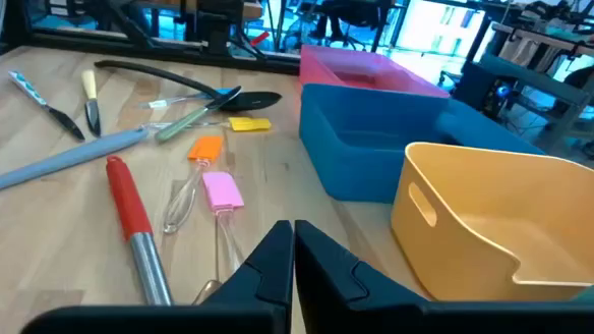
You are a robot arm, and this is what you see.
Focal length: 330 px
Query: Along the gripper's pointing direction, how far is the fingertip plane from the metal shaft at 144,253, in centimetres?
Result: 11.0 cm
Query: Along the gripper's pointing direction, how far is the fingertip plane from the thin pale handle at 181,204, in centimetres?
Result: 18.8 cm
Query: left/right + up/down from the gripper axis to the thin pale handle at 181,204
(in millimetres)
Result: left 91 mm, down 74 mm
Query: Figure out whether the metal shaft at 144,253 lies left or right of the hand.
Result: left
